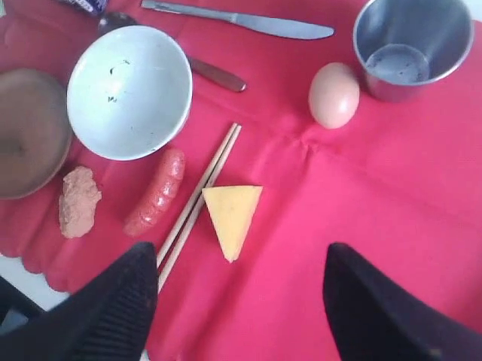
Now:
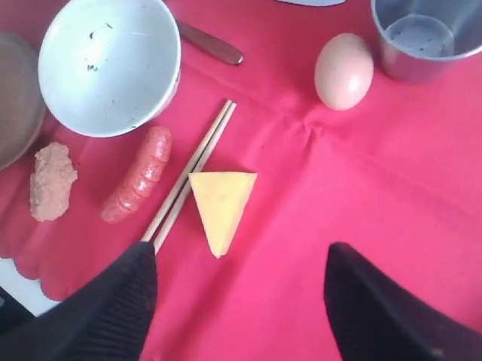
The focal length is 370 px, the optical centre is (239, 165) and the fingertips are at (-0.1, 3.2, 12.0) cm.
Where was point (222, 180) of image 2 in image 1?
[232, 193]
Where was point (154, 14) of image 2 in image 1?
[167, 52]
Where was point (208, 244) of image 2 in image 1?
[222, 250]
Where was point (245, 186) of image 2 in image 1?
[253, 197]
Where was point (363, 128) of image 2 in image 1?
[354, 144]
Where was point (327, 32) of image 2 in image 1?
[319, 61]
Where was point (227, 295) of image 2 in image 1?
[240, 297]
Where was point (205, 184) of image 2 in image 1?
[216, 197]
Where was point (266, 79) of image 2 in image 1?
[267, 103]
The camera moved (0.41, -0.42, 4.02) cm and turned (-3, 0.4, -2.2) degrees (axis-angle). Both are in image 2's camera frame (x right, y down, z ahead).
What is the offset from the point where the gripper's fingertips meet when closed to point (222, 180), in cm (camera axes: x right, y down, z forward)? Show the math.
Match in image 1: (232, 193)
Lens distortion: small
Without the rotation = (232, 193) rotated by (3, -0.4, 2.2) degrees = (229, 173)
Shift in x = 229 - 222 = 7 px, too small to triangulate
Depth ≈ 28.8 cm
Right of the camera = (x - centre x) * depth / focal length = (222 - 239) * 28.8 / 370 = -1.3 cm
Down from the camera = (y - centre y) * depth / focal length = (180 - 165) * 28.8 / 370 = 1.2 cm
Offset = (right, down, depth) - fingertips = (-1.3, 1.2, 28.8) - (-0.1, 3.2, 12.0) = (-1.2, -2.0, 16.8) cm
If I closed now, would that point be between the fingertips? no
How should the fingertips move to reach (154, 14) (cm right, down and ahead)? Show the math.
Match in image 1: (167, 52)
Lens distortion: small
Without the rotation = (167, 52) rotated by (3, -0.4, 2.2) degrees = (168, 27)
Shift in x = 168 - 154 = 14 px
Pixels from centre = 168 - 239 = -71 px
Depth = (focal length * move right - pixels from centre * move ahead) / shift = (370 * 0.41 - (-71) * 4.02) / 14 = (151.7 - (-285.42)) / 14 = 437.12 / 14 = 31.2 cm
Right of the camera = (x - centre x) * depth / focal length = (154 - 239) * 31.2 / 370 = -7.2 cm
Down from the camera = (y - centre y) * depth / focal length = (14 - 165) * 31.2 / 370 = -12.7 cm
Offset = (right, down, depth) - fingertips = (-7.2, -12.7, 31.2) - (-0.1, 3.2, 12.0) = (-7.1, -15.9, 19.2) cm
If I closed now, would that point be between the fingertips? no
